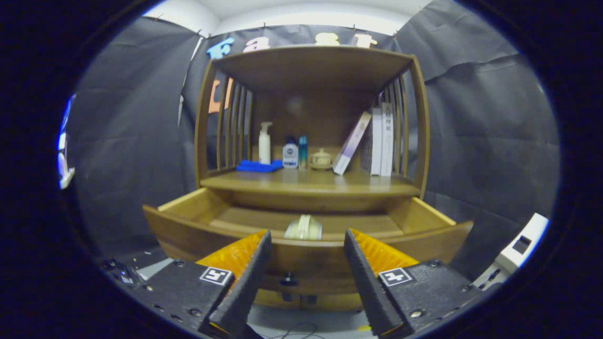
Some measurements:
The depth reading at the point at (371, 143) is 50.1 centimeters.
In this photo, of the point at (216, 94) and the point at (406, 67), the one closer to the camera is the point at (406, 67).
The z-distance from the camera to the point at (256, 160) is 70.6 centimeters.
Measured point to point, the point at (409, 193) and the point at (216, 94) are 127.8 centimeters apart.
